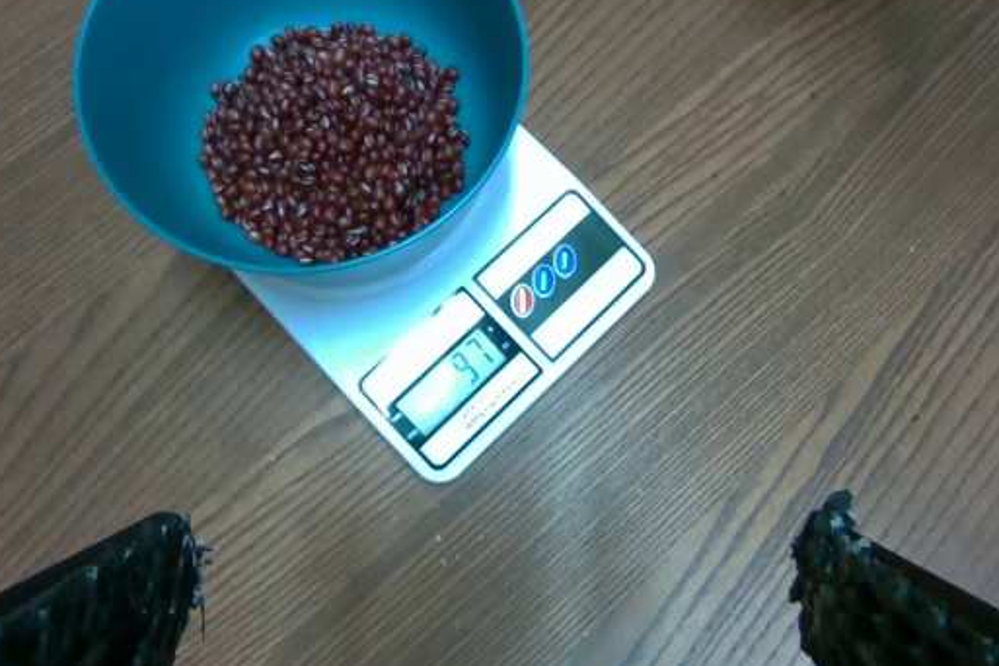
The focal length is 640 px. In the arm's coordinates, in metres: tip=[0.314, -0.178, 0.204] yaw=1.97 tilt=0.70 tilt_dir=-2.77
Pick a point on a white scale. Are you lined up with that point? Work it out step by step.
White scale: pixel (444, 341)
Spot straight below the gripper: (491, 504)
Gap right in the picture ≈ -0.022 m
Gap up in the picture ≈ 0.073 m
Picture right, in the arm's axes = (cos(yaw), sin(yaw)) = (cos(1.97), sin(1.97)) = (-0.389, 0.921)
Picture up, in the arm's axes = (-sin(yaw), cos(yaw)) = (-0.921, -0.389)
Move = gap right · picture right + gap up · picture up = -0.022 · (-0.389, 0.921) + 0.073 · (-0.921, -0.389) = (-0.059, -0.049) m
Target = tip + move = (0.314, -0.178) + (-0.059, -0.049) = (0.255, -0.227) m
Distance to move = √((-0.059)² + (-0.049)²) = 0.077 m
Lined up (within 0.02 m)? 0.077 ≥ 0.02, so no
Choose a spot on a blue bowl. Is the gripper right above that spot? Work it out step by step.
Blue bowl: pixel (172, 32)
Spot straight below the gripper: (491, 504)
Gap right in the picture ≈ -0.139 m
Gap up in the picture ≈ 0.194 m
Picture right, in the arm's axes = (cos(yaw), sin(yaw)) = (cos(1.97), sin(1.97)) = (-0.389, 0.921)
Picture up, in the arm's axes = (-sin(yaw), cos(yaw)) = (-0.921, -0.389)
Move = gap right · picture right + gap up · picture up = -0.139 · (-0.389, 0.921) + 0.194 · (-0.921, -0.389) = (-0.125, -0.203) m
Target = tip + move = (0.314, -0.178) + (-0.125, -0.203) = (0.189, -0.381) m
Distance to move = √((-0.125)² + (-0.203)²) = 0.238 m
Lined up (within 0.02 m)? 0.238 ≥ 0.02, so no
